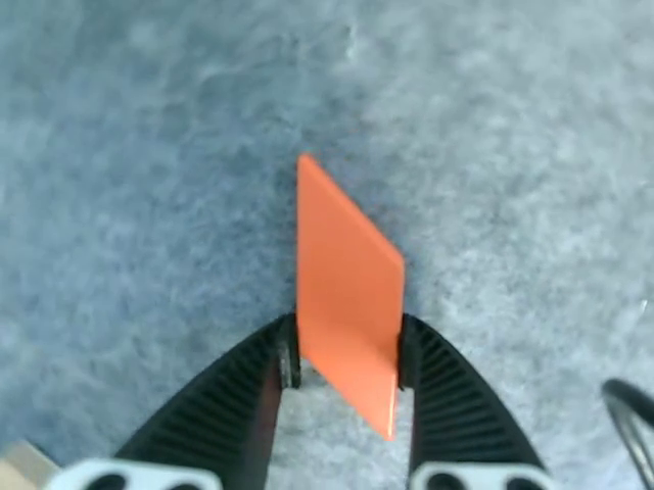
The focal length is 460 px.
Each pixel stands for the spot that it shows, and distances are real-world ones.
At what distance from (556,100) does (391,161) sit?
4.0 cm

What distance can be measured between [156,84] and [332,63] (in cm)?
4.0

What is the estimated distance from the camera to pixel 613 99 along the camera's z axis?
4.20 inches

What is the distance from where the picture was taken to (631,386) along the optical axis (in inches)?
4.86

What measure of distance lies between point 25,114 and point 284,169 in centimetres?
6.1

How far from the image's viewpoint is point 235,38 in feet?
0.337

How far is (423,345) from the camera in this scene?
0.352 feet

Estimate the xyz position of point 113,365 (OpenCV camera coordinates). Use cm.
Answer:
(-6.0, 3.2, 12.3)

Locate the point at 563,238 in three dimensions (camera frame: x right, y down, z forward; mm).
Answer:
(56, -2, 115)

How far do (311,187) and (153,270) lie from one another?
4.6cm

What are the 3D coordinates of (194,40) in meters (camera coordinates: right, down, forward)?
(-0.032, -0.046, 0.103)

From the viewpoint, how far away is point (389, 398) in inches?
4.41

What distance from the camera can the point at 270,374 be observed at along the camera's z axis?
4.04 inches

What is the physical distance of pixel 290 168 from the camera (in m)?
0.110

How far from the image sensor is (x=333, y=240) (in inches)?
4.10

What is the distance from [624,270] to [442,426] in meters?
0.067

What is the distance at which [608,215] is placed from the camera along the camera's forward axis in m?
0.114
